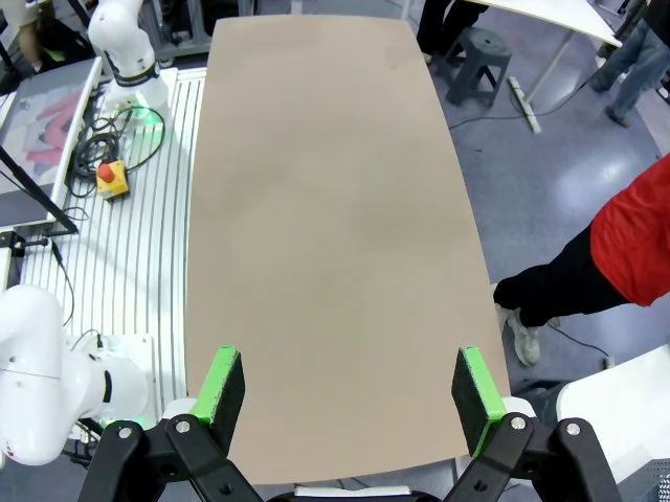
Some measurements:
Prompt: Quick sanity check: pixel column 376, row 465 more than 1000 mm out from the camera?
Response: No.

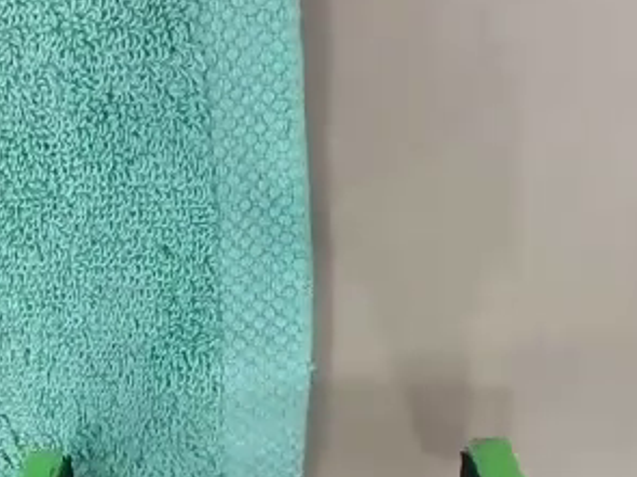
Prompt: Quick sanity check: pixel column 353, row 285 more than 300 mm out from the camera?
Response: No.

